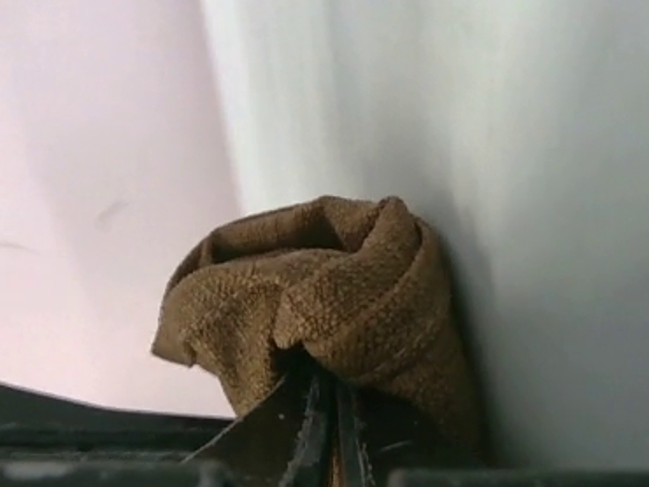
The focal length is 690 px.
<question>Looking at this photo, would you say the surface at (x=35, y=34) is nearer to the camera than the surface at (x=441, y=400)? (yes/no)</question>
<answer>no</answer>
<question>distance from camera to the surface at (x=600, y=456)? A rough figure will do.</question>
<answer>about 0.08 m</answer>
<question>Find the distance between the surface at (x=290, y=219) and the camera. A rough figure will do.</question>
<answer>about 0.14 m</answer>
<question>The surface at (x=441, y=400) and the surface at (x=600, y=456): distance? A rough figure will do.</question>
<answer>about 0.03 m</answer>
<question>From where this photo was taken, how far away is the surface at (x=453, y=7)? A rough figure will do.</question>
<answer>about 0.10 m</answer>
<question>how far between the surface at (x=116, y=249) and the surface at (x=495, y=97)
A rough figure will do.</question>
<answer>about 0.59 m</answer>
